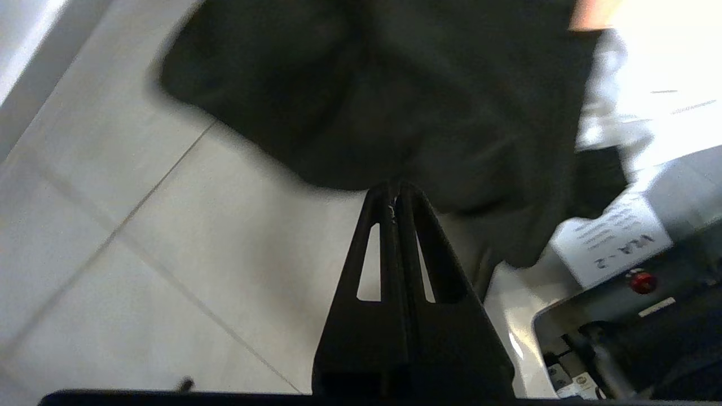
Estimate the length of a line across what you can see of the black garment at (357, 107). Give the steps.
Physical size: about 34.1 cm
Edge pixels: (161, 80), (575, 137)
Size in pixels = sqrt((575 - 161)^2 + (137 - 80)^2) = 418 px
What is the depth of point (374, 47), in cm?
26.1
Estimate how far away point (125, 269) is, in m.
0.771
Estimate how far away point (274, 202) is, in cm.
70.1
